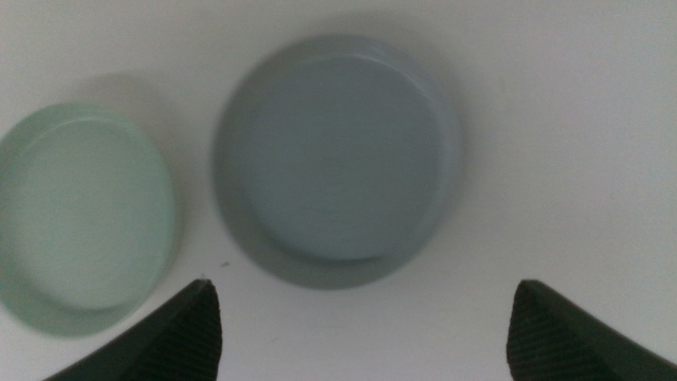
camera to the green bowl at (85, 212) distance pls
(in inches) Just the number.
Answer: 15.8
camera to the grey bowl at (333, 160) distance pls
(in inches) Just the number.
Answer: 14.0
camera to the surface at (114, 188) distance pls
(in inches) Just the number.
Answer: 15.7
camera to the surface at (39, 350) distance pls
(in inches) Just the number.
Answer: 15.9
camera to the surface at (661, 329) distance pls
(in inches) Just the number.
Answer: 11.7
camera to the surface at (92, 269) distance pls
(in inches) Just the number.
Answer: 15.6
